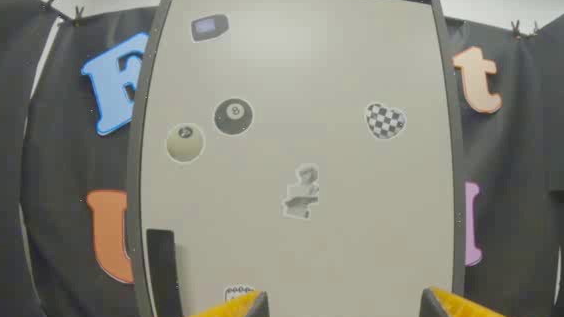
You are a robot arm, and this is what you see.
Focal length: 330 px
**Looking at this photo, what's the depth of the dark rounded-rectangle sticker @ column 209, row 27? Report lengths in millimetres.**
About 381 millimetres

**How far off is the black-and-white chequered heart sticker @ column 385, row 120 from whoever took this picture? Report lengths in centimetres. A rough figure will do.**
About 36 centimetres

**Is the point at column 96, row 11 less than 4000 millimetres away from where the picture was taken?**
Yes

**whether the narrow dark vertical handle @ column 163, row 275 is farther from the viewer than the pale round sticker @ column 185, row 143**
No

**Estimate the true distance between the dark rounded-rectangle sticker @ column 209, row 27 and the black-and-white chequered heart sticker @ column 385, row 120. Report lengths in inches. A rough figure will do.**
About 10 inches

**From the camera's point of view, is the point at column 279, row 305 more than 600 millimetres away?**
No

